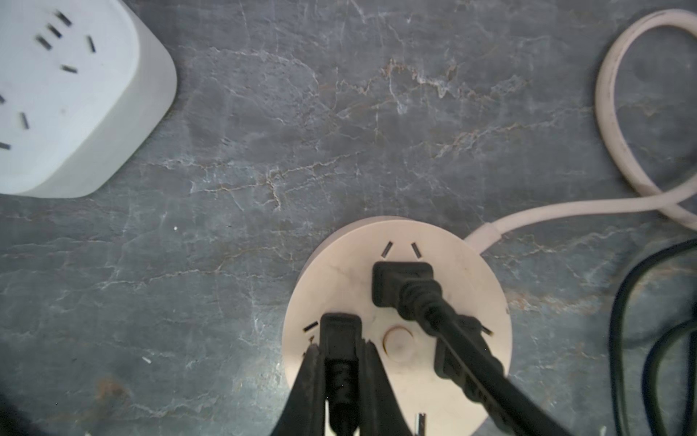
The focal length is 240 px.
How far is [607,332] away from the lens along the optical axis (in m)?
0.147

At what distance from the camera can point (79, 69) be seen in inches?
4.10

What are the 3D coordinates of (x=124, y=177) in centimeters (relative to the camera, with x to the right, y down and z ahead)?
(-12.0, -2.0, 13.5)

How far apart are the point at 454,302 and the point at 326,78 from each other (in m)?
0.128

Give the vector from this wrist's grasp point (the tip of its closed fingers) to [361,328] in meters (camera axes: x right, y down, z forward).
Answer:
(0.008, -0.007, 0.006)

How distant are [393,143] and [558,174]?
99 mm

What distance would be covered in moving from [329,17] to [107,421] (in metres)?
0.247

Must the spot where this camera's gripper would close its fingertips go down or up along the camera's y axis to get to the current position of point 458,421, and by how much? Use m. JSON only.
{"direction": "down", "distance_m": 0.038}

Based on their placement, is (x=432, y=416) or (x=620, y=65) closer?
(x=432, y=416)

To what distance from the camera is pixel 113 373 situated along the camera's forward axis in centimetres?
13.7

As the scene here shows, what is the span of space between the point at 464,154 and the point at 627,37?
0.115 meters

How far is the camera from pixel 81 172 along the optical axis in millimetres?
115

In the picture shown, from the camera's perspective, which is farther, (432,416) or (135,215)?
(135,215)

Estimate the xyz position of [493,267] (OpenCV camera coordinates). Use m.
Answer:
(0.090, 0.028, 0.143)

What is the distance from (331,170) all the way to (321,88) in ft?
0.141

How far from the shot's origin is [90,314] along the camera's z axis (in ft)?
0.446

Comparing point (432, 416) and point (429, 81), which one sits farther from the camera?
point (429, 81)

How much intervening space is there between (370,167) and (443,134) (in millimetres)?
46

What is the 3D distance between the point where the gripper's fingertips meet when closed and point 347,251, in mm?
39

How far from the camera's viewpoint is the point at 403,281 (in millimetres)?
97

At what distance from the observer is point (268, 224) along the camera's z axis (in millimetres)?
138

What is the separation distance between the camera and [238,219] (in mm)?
138

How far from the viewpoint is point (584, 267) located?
145 mm

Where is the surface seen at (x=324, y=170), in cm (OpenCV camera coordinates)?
(-1.0, -2.4, 13.9)

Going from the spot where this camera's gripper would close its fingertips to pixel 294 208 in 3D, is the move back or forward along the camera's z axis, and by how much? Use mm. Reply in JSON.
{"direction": "forward", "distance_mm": 43}
